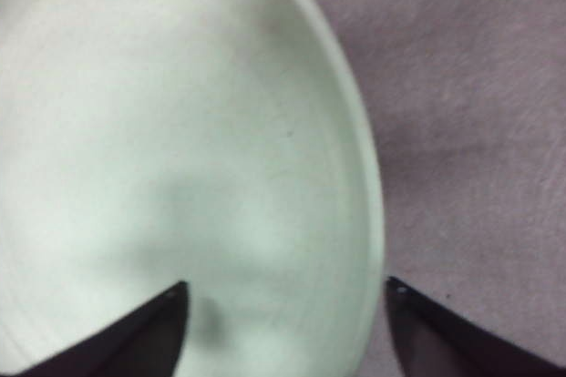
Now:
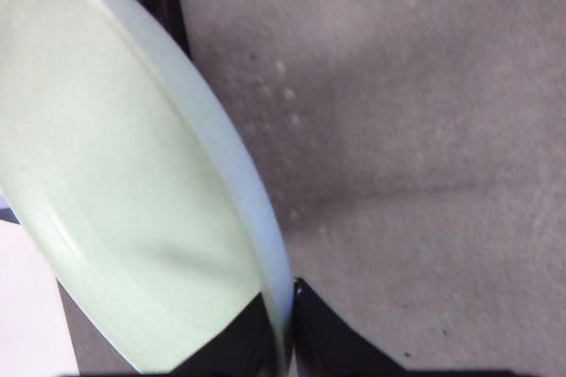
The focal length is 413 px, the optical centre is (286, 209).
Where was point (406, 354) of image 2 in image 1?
hidden
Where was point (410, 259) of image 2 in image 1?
[415, 225]
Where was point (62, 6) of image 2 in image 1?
out of view
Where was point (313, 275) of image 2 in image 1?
hidden
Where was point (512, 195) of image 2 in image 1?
[521, 158]
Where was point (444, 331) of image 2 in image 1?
[448, 296]
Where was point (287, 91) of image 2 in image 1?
hidden
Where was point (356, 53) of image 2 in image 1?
[362, 12]
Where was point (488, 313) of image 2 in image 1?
[492, 277]
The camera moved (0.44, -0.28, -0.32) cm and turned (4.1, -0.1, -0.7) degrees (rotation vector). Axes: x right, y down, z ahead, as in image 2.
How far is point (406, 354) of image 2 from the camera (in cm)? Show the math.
Same point in image 1: hidden, so can't triangulate
Depth ≈ 36.1 cm
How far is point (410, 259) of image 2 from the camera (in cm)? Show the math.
Same point in image 1: (415, 225)
Lens distortion: small
Corrected for the turn = (415, 225) rotated by (-4.1, 0.1, 0.7) degrees = (416, 256)
Disparity in x = 416 − 410 = 6 px, too small to triangulate
Depth ≈ 34.0 cm
